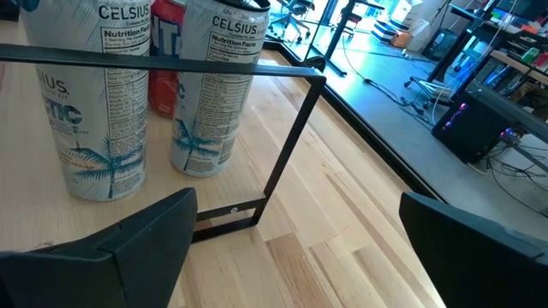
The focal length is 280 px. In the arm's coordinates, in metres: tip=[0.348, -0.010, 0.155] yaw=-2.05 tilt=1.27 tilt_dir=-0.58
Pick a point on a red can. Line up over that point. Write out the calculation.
Red can: at (163, 26)
Where the gripper would land: below the image
Offset right in the image: about -0.115 m
Offset up in the image: about 0.194 m
Image right, in the arm's axes = (cos(yaw), sin(yaw)) = (cos(-2.05), sin(-2.05)) = (-0.461, -0.887)
Image up, in the arm's axes = (-sin(yaw), cos(yaw)) = (0.887, -0.461)
Move = offset right * image right + offset up * image up = -0.115 * (-0.461, -0.887) + 0.194 * (0.887, -0.461) = (0.225, 0.013) m
Goal = tip + move = (0.348, -0.010) + (0.225, 0.013) = (0.573, 0.003) m
Length of the move = sqrt(0.225^2 + 0.013^2) = 0.225 m
Lined up before moving (within 0.02 m)? 0.225 >= 0.02, so no
